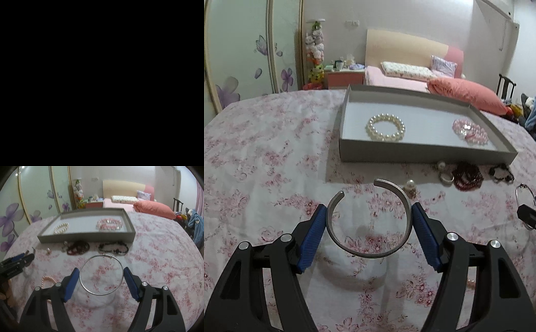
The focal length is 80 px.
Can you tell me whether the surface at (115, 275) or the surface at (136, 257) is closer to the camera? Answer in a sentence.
Between the surface at (115, 275) and the surface at (136, 257), the one closer to the camera is the surface at (115, 275).
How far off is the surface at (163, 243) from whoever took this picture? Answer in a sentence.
In this image, the depth of the surface at (163, 243) is roughly 196 mm.
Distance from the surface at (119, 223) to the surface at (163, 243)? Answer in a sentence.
Measured point to point, the surface at (163, 243) and the surface at (119, 223) are 171 mm apart.
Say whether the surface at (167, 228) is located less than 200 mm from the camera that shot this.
no
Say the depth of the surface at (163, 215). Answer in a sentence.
Along the camera's viewing axis, the surface at (163, 215) is 850 mm out.
